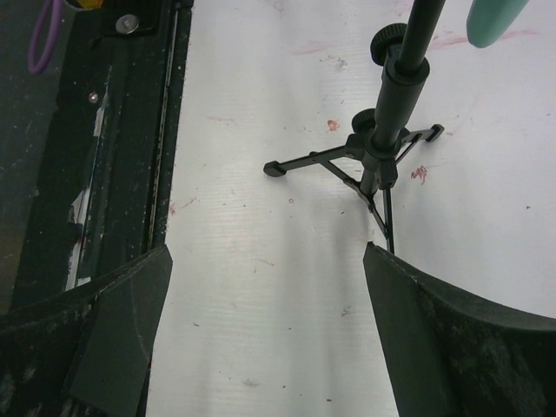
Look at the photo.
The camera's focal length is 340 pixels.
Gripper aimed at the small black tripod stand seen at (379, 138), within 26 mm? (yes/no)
no

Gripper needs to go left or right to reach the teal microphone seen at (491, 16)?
right

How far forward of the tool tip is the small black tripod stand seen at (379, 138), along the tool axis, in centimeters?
7.4

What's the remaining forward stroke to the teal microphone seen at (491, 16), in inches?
3.8

